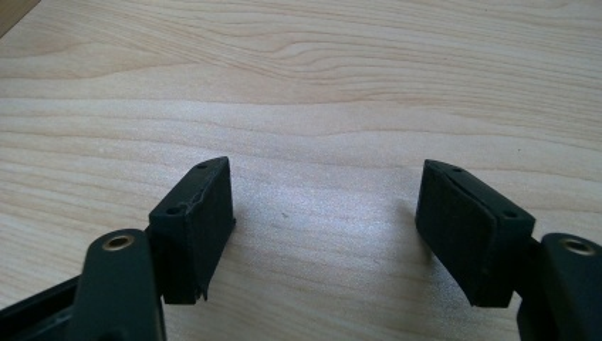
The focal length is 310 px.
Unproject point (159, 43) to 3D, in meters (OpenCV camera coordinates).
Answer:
(-0.068, -0.061, 0.148)

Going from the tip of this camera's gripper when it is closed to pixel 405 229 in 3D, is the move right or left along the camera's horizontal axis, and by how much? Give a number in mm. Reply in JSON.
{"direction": "right", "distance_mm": 27}

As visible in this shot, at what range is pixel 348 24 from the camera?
0.15m

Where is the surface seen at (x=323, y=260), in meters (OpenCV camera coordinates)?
(0.007, 0.029, 0.099)

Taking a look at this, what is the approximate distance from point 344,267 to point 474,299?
0.128ft

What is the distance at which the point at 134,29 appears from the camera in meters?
0.15

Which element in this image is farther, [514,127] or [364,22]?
[364,22]

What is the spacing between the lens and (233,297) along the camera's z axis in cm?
9.4

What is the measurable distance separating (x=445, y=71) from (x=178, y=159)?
0.12 m

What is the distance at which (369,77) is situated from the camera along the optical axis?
0.14m

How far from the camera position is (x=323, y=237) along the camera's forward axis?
0.338ft

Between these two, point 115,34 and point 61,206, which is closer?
point 61,206

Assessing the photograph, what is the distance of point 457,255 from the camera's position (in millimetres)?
74

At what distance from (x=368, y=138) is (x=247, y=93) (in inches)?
2.16

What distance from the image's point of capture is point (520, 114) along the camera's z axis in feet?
0.42

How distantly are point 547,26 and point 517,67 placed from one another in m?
0.04

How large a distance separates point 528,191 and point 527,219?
0.208ft

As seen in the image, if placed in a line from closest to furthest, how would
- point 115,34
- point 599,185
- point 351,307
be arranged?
1. point 351,307
2. point 599,185
3. point 115,34

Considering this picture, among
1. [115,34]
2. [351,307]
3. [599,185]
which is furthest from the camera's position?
[115,34]

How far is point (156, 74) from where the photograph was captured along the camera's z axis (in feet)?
0.45

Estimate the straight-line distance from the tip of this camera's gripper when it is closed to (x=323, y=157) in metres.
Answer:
0.01

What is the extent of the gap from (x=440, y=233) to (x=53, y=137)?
0.14 metres

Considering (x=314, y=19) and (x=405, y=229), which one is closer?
(x=405, y=229)

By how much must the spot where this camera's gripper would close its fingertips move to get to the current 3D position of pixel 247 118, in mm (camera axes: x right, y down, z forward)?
(-30, -28, 14)

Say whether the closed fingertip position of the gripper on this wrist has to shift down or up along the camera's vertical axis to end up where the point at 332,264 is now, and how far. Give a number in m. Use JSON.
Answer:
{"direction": "down", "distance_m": 0.024}

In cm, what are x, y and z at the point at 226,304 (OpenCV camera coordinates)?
(-2.2, 4.0, 9.3)

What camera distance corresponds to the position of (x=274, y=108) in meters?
0.13
